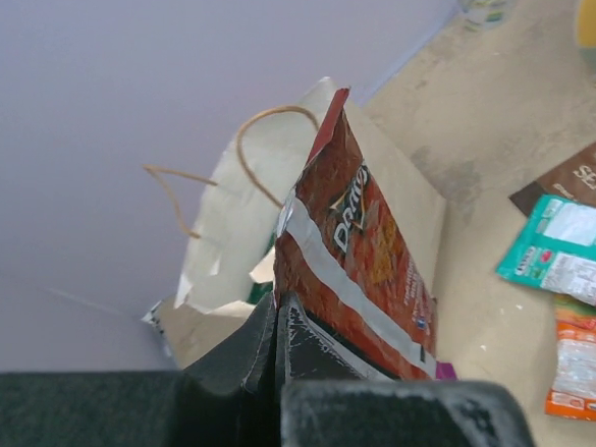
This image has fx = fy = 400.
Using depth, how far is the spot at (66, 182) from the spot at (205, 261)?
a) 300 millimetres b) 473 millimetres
a) 300 millimetres

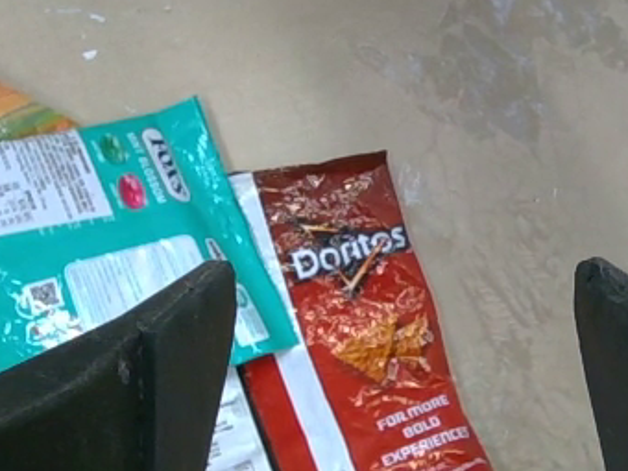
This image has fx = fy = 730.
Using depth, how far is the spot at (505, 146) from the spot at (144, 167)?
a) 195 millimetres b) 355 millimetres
a) 195 millimetres

